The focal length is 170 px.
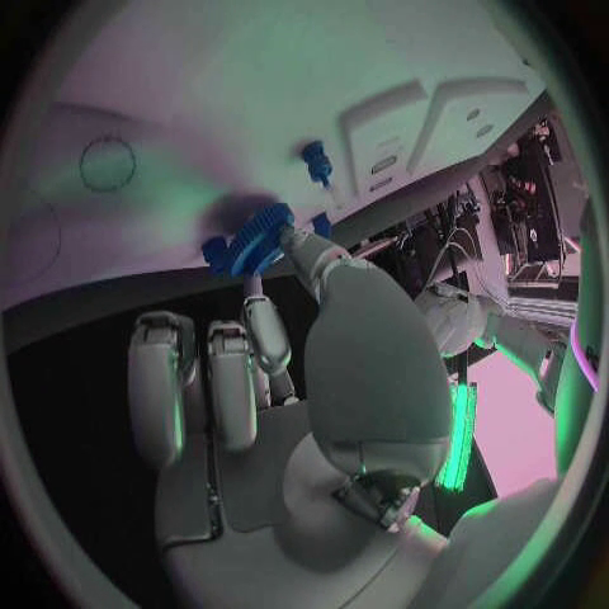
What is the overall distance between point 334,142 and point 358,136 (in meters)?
0.017

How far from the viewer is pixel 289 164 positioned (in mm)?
95

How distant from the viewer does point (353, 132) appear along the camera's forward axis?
0.083 m

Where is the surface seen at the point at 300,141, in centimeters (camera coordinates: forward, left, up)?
(7.9, -0.1, 7.3)

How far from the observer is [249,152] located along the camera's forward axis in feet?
0.242

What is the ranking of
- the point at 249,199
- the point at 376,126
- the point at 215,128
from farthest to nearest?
the point at 249,199 → the point at 376,126 → the point at 215,128

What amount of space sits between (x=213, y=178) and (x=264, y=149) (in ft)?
0.100

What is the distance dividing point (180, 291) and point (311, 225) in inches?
7.47

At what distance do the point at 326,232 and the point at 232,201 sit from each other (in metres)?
0.117

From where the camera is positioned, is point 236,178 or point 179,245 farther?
point 179,245

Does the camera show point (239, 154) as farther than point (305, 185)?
No

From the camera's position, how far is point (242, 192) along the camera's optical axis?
10.1 centimetres

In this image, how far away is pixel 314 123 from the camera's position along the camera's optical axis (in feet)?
0.231

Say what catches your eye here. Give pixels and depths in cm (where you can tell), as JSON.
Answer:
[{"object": "short blue peg", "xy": [316, 157], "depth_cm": 8.4}, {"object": "gear", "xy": [256, 242]}]

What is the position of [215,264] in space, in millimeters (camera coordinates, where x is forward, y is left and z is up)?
(128, 68, 26)

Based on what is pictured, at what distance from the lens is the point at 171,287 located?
0.179 m

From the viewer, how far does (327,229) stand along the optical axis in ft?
0.632

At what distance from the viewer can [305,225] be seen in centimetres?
20.7
